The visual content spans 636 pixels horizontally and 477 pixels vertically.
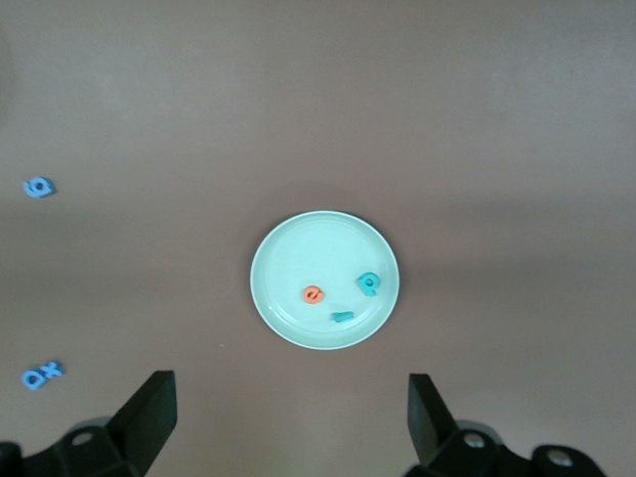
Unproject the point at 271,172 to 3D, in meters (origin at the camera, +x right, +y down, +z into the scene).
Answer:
(-0.060, -0.086, 0.519)

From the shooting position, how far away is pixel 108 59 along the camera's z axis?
1.608 feet

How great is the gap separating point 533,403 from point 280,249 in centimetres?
45.1

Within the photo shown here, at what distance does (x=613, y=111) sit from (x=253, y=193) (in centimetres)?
46.7

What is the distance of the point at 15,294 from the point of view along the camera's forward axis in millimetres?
577

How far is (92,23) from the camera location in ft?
1.576

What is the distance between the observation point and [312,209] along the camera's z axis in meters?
0.530

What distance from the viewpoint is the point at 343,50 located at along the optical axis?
47.9 centimetres

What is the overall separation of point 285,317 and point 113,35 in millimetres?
423

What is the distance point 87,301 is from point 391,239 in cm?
44.7

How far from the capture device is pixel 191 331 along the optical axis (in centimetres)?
58.3

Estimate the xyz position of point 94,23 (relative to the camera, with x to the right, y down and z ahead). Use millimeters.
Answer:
(-272, -263, 480)

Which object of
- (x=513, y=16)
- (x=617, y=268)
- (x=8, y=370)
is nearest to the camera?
(x=513, y=16)

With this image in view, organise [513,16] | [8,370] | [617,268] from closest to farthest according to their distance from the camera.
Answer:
[513,16] < [617,268] < [8,370]

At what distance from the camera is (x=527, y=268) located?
541 mm

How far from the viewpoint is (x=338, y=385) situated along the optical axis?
1.964ft

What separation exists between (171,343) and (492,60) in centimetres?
58.0

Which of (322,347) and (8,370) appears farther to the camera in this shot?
(8,370)

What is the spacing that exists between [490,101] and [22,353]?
758 millimetres

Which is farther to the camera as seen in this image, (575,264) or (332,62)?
(575,264)

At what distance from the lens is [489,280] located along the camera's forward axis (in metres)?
0.548

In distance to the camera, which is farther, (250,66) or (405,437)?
(405,437)

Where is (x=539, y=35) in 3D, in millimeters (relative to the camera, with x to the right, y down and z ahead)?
(265, -244, 467)
